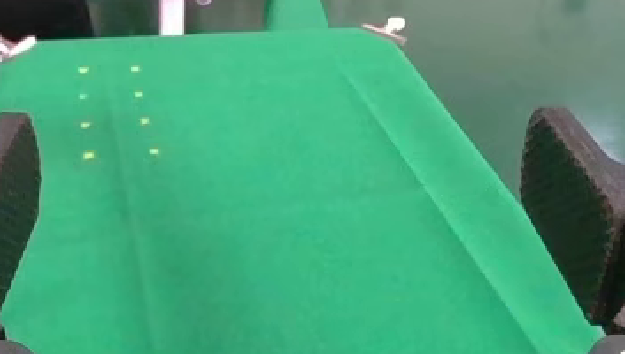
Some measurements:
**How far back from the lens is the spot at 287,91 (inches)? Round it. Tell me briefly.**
Its depth is about 40 inches.

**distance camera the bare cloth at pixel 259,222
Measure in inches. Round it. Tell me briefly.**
It's 32 inches away.

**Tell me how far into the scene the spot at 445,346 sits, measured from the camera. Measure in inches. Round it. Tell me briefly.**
Roughly 28 inches from the viewpoint.

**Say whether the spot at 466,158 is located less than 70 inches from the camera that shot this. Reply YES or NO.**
YES

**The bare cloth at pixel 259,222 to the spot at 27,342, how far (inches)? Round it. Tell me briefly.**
About 10 inches apart.

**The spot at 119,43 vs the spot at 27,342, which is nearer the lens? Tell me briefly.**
The spot at 27,342 is closer.

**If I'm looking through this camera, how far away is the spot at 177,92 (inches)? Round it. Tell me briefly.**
It's about 40 inches away.

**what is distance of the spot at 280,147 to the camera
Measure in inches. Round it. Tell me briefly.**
37 inches or so.

